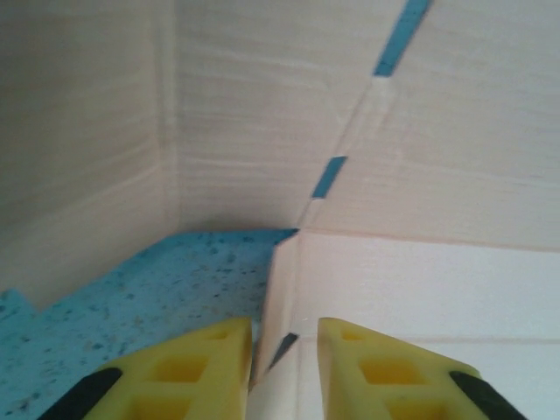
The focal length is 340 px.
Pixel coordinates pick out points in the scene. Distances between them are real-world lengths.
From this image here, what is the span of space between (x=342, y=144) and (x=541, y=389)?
0.145 m

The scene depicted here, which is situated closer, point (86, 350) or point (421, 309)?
point (86, 350)

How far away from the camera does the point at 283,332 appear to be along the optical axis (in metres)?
0.120

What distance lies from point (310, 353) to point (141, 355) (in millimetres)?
75

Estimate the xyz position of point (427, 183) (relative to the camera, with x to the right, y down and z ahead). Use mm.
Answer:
(48, -8, 109)

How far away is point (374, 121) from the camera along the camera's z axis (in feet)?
0.284

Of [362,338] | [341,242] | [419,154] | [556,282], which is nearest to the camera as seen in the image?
[362,338]

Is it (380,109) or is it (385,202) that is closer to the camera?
(380,109)

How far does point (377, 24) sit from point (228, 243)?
92 mm

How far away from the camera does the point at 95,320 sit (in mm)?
117

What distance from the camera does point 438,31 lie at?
6.9 centimetres

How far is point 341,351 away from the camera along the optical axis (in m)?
0.070

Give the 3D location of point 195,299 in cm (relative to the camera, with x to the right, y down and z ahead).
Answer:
(-3.1, 3.3, 12.6)

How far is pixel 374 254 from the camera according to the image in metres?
0.137

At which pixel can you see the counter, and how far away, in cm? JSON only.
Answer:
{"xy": [131, 289], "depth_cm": 12.2}

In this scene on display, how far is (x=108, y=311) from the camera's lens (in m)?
0.119

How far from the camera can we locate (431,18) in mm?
67

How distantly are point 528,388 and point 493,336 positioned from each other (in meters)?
0.027
